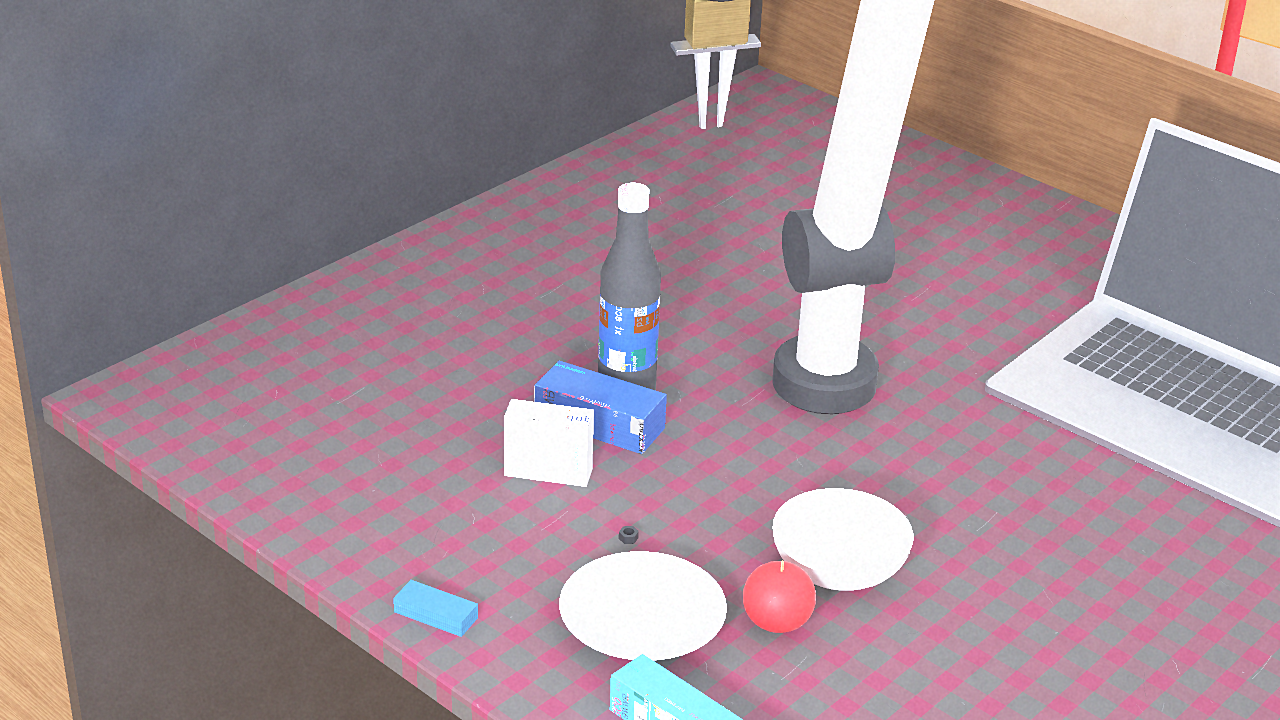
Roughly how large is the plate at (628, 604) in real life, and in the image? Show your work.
Actual span ≈ 14.6 cm
Edges: (559, 602), (726, 609)
Span in pixels = √((726 - 559)² + (609 - 602)²) = 167 px
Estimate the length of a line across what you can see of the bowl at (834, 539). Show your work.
Actual span ≈ 12.5 cm
Edges: (774, 539), (912, 539)
Span in pixels = 912 - 774 = 138 px
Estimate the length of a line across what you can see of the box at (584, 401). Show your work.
Actual span ≈ 13.5 cm
Edges: (534, 386), (664, 427)
Span in pixels = √((664 - 534)² + (427 - 386)²) = 136 px
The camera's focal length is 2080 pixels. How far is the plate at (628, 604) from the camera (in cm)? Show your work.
Distance from the camera = focal length × actual span / span in pixels = 2080 × 14.6 / 167 = 181.8 cm
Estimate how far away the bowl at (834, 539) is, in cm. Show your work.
Distance from the camera = focal length × actual span / span in pixels = 2080 × 12.5 / 138 = 188.4 cm
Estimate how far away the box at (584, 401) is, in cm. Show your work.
Distance from the camera = focal length × actual span / span in pixels = 2080 × 13.5 / 136 = 206.5 cm
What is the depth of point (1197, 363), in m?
2.183
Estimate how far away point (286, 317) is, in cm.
222.2
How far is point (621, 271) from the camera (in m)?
2.029
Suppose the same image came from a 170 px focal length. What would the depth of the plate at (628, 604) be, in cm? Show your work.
Distance from the camera = focal length × actual span / span in pixels = 170 × 14.6 / 167 = 14.9 cm
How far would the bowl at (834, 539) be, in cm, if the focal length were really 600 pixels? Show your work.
Distance from the camera = focal length × actual span / span in pixels = 600 × 12.5 / 138 = 54.3 cm
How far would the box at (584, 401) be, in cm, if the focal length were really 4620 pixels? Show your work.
Distance from the camera = focal length × actual span / span in pixels = 4620 × 13.5 / 136 = 458.6 cm
